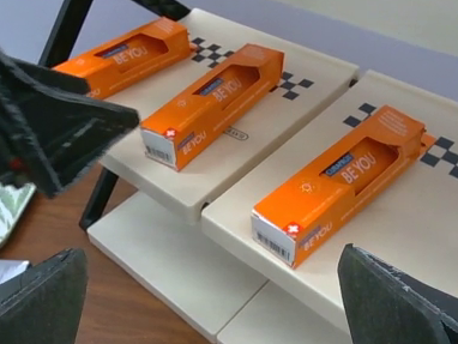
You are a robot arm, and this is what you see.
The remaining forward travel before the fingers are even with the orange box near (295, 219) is 9.9 centimeters.
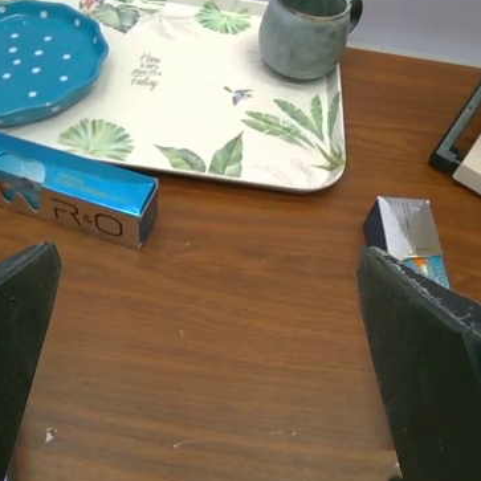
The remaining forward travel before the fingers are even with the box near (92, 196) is 17.5 centimeters.
